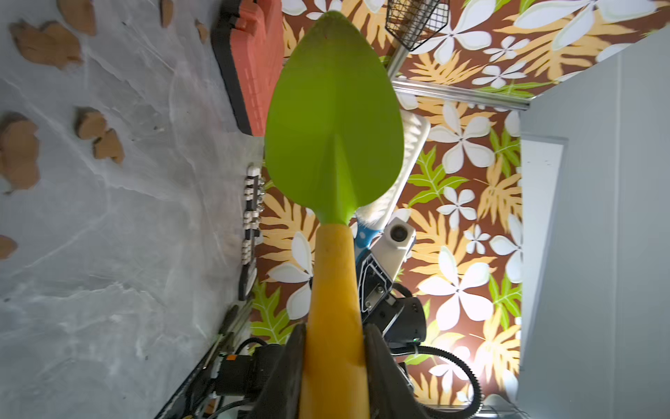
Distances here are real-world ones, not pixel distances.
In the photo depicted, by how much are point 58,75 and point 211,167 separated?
0.228m

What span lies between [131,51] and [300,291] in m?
0.686

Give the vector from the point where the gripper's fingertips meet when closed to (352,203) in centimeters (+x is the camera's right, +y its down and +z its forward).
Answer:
(0.9, -5.2, 1.7)

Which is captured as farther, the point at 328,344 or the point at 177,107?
the point at 177,107

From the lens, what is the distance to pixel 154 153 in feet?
0.768

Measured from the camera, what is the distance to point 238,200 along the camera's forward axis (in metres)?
0.522

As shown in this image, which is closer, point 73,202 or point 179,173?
point 73,202

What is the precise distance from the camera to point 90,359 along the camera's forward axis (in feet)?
0.605

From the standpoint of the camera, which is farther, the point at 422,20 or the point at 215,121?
the point at 422,20

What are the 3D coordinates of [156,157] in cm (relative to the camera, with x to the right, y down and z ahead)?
(-18.0, -4.8, 23.9)

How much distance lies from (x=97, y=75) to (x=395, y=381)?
0.251 m

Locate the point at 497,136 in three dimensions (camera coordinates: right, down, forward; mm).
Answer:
(620, -252, 888)

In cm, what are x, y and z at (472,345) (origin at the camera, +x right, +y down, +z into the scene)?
(47.6, 44.2, 80.2)

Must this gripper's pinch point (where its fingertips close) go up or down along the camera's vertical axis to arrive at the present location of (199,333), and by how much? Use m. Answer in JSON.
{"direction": "down", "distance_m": 0.144}

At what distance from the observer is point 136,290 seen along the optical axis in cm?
22.8

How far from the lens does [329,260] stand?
0.301 feet

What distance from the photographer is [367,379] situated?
3.00 inches

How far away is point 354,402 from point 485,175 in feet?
3.221

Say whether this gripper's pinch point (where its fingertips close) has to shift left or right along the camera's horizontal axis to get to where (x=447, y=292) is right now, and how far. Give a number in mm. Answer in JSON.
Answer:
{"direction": "right", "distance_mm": 394}

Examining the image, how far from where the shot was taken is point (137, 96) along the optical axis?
20.6 centimetres

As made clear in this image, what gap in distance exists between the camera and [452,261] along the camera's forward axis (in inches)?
32.28

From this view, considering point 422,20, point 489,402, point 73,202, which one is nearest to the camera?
point 73,202

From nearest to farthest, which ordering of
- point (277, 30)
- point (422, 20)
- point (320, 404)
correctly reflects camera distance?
1. point (320, 404)
2. point (277, 30)
3. point (422, 20)

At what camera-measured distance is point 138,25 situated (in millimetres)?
198

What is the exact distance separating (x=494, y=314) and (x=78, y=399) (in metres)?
1.012

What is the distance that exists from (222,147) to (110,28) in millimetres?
230

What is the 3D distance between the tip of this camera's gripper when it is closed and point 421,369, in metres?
0.871
